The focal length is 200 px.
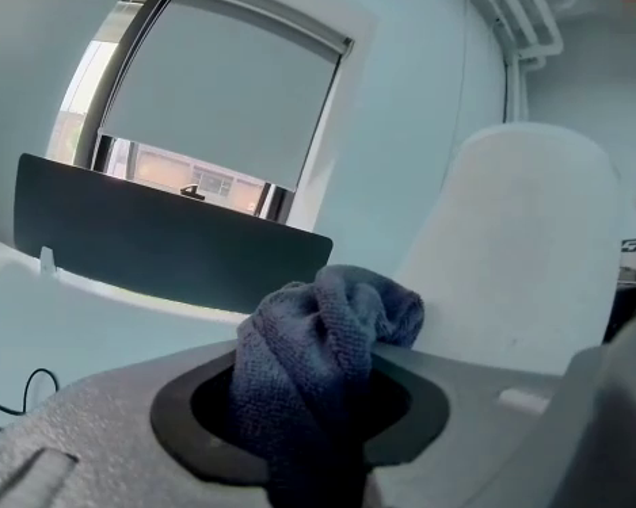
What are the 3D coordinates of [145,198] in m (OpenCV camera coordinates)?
(-0.343, -0.106, 0.320)

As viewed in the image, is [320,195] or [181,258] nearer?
[181,258]

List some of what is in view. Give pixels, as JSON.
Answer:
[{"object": "cloth", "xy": [319, 337]}]

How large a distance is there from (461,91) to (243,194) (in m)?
1.194

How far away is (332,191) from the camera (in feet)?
1.878

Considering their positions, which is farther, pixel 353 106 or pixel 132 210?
pixel 353 106

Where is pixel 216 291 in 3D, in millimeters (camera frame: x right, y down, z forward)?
(-233, 91, 439)

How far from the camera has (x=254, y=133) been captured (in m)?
0.590

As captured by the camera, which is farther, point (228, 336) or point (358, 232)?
point (358, 232)

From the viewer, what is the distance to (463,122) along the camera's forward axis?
2.412 feet

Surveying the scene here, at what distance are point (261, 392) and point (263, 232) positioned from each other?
39.8cm

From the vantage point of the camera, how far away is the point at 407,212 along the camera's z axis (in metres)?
0.726

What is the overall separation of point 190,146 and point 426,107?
2.820 feet

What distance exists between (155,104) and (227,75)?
256 millimetres

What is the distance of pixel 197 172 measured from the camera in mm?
860

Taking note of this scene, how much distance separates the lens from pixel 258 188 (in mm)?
947

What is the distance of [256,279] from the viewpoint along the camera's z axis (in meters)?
0.469

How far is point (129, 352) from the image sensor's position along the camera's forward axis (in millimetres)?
357
